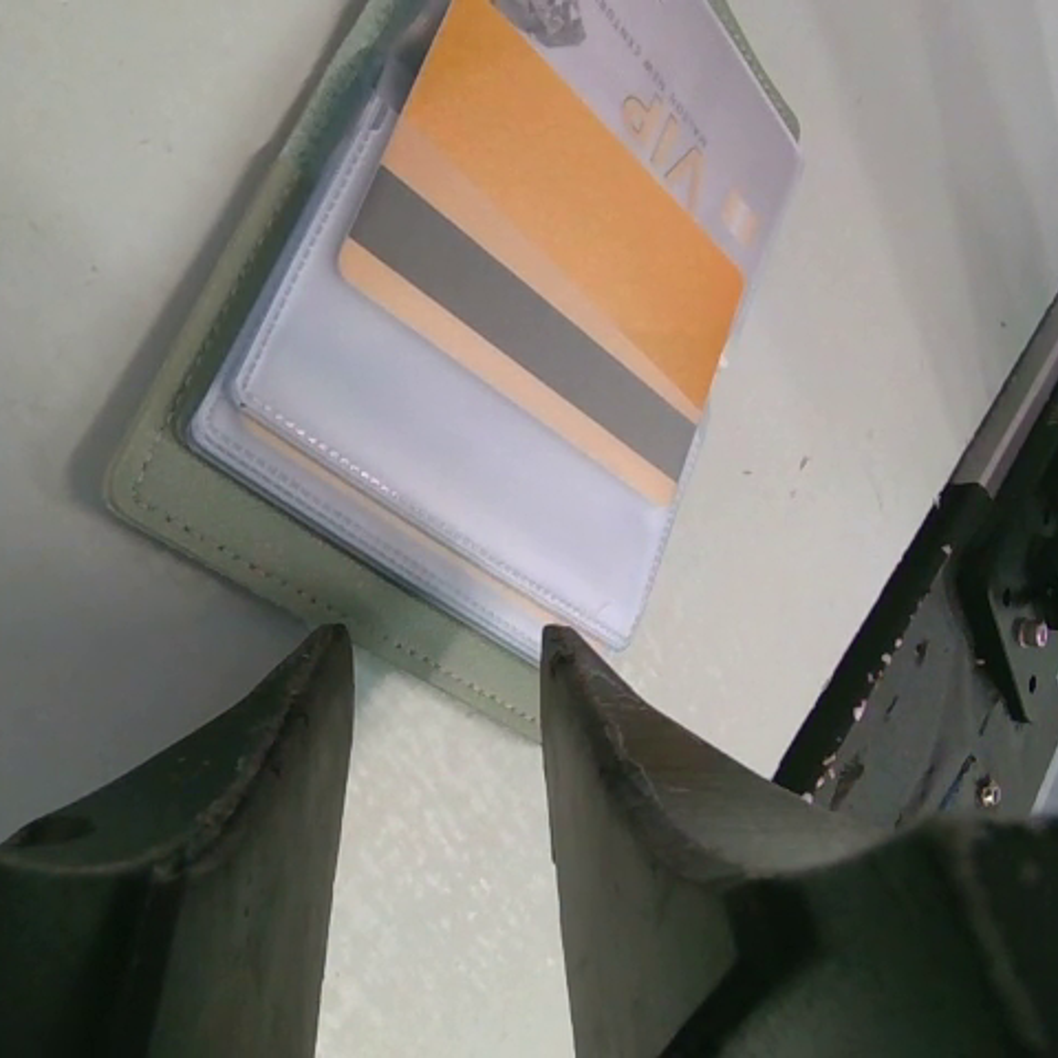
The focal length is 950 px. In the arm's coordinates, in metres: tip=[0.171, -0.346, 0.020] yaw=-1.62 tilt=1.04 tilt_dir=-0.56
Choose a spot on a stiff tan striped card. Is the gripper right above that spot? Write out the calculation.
Stiff tan striped card: at (554, 225)
Going straight down, the gripper lands at: (396, 636)
Gap right in the picture ≈ 0.026 m
Gap up in the picture ≈ 0.070 m
Picture right, in the arm's axes = (cos(yaw), sin(yaw)) = (cos(-1.62), sin(-1.62)) = (-0.049, -0.999)
Picture up, in the arm's axes = (-sin(yaw), cos(yaw)) = (0.999, -0.049)
Move = gap right × picture right + gap up × picture up = 0.026 × (-0.049, -0.999) + 0.070 × (0.999, -0.049) = (0.069, -0.029) m
Goal = tip + move = (0.171, -0.346) + (0.069, -0.029) = (0.240, -0.375) m
Distance to move = √(0.069² + (-0.029)²) = 0.075 m
Lined up (within 0.02 m)? 0.075 ≥ 0.02, so no
